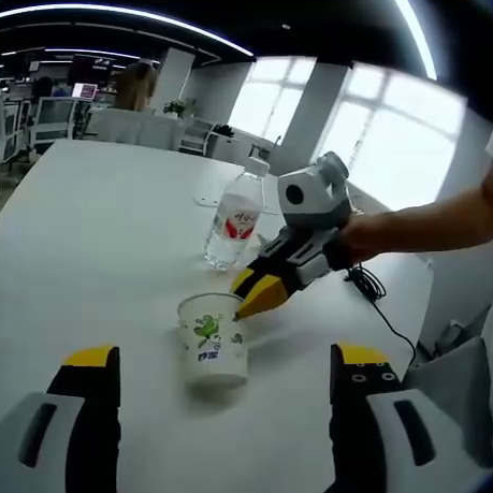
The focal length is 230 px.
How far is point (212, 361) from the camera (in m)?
0.168
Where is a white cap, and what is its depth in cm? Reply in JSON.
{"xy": [256, 165], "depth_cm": 28.2}
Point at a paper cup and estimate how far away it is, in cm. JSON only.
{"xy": [215, 353], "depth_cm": 17.2}
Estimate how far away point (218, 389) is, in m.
0.191
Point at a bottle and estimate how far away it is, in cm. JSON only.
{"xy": [242, 205], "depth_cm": 29.9}
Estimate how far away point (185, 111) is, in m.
3.184
